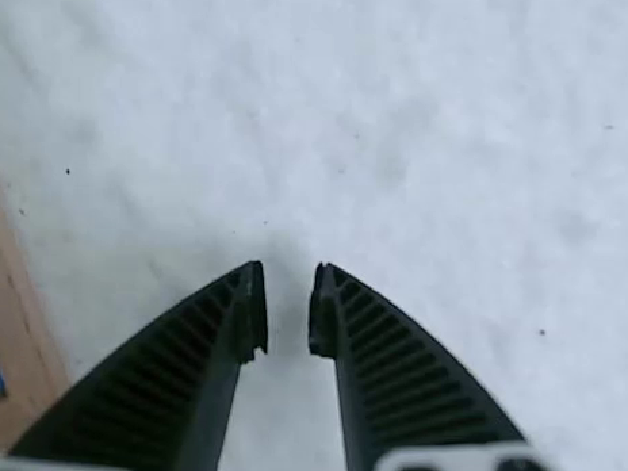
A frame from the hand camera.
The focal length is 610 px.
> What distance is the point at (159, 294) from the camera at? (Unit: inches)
5.4 inches
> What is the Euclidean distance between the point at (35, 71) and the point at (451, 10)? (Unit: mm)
95 millimetres
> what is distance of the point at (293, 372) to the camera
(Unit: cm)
14.0 centimetres
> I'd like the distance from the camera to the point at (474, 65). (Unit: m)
0.137 metres
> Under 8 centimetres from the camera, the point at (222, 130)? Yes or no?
no
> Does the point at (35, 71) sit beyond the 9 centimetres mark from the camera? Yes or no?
yes
